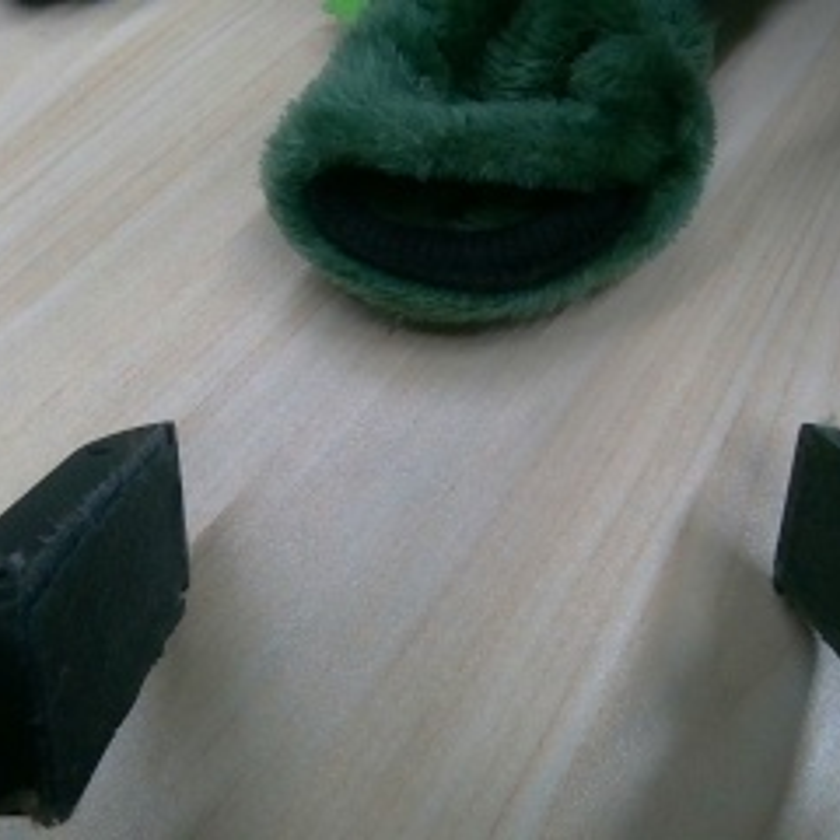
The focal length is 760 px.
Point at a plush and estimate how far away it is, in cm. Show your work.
Position in the image: (484, 162)
Opposite edges: (264, 162), (708, 162)
Size in pixels = 708 - 264 = 444 px
Real size: about 6.5 cm
Distance = focal length * real size / size in pixels = 760 * 6.5 / 444 = 11.1 cm
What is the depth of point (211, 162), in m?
0.140
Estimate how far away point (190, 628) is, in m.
0.100
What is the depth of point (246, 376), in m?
0.118
